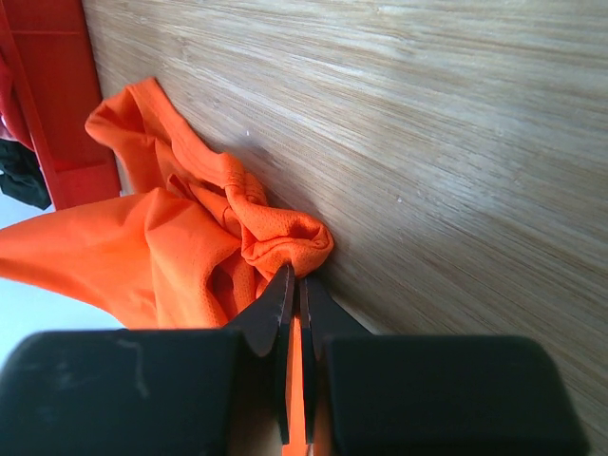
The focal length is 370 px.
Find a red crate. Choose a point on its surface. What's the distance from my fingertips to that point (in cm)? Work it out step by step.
Where the fingertips would meet: pixel (298, 272), depth ≈ 14.9 cm
Red crate: pixel (45, 45), depth ≈ 35.8 cm
Forward = object depth − fingertip depth = 35.8 − 14.9 = 20.9 cm
Right of the fingertips ≈ -25.0 cm
Down from the fingertips ≈ -19.5 cm
Total distance = √(forward² + right² + down²) = √(20.9² + (-25.0)² + (-19.5)²) = 38.0 cm
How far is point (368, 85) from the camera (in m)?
0.100
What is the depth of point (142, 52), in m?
0.252
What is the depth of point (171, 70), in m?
0.218
